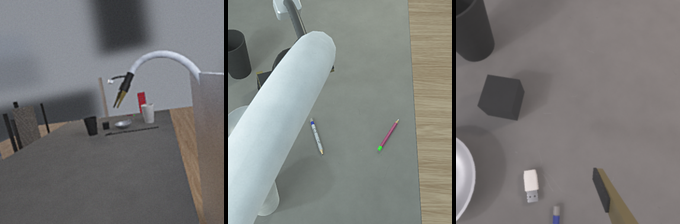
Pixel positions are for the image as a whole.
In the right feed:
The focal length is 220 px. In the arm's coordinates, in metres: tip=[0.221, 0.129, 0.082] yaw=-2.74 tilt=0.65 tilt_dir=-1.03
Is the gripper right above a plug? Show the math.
Plug: pixel (531, 185)
Spot straight below the gripper: (535, 174)
Error right in the image ≈ -0.004 m
Error up in the image ≈ -0.011 m
Image right, in the arm's axes = (cos(yaw), sin(yaw)) = (cos(-2.74), sin(-2.74)) = (-0.920, -0.391)
Image up, in the arm's axes = (-sin(yaw), cos(yaw)) = (0.391, -0.920)
Move = error right · image right + error up · image up = -0.004 · (-0.920, -0.391) + (-0.011) · (0.391, -0.920) = (-0.001, 0.012) m
Goal = tip + move = (0.221, 0.129) + (-0.001, 0.012) = (0.220, 0.141) m
Distance to move = √((-0.001)² + 0.012²) = 0.012 m
Lined up (within 0.02 m)? 0.012 < 0.02, so yes
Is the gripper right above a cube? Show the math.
Cube: pixel (501, 97)
Spot straight below the gripper: (535, 174)
Error right in the image ≈ -0.037 m
Error up in the image ≈ 0.085 m
Image right, in the arm's axes = (cos(yaw), sin(yaw)) = (cos(-2.74), sin(-2.74)) = (-0.920, -0.391)
Image up, in the arm's axes = (-sin(yaw), cos(yaw)) = (0.391, -0.920)
Move = error right · image right + error up · image up = -0.037 · (-0.920, -0.391) + 0.085 · (0.391, -0.920) = (0.067, -0.064) m
Goal = tip + move = (0.221, 0.129) + (0.067, -0.064) = (0.288, 0.065) m
Distance to move = √(0.067² + (-0.064)²) = 0.093 m
Lined up (within 0.02 m)? 0.093 ≥ 0.02, so no
